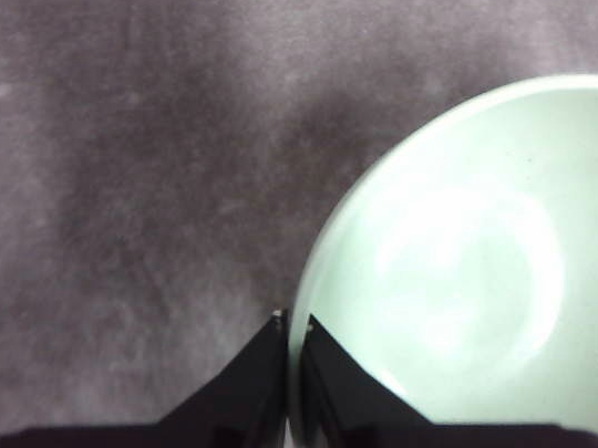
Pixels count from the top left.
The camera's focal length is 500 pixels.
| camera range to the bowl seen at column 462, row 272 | 0.159 m |
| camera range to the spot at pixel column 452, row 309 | 0.160 m |
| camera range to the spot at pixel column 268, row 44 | 0.189 m |
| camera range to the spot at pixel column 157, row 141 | 0.176 m |
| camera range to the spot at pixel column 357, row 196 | 0.105 m |
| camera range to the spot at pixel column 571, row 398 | 0.155 m |
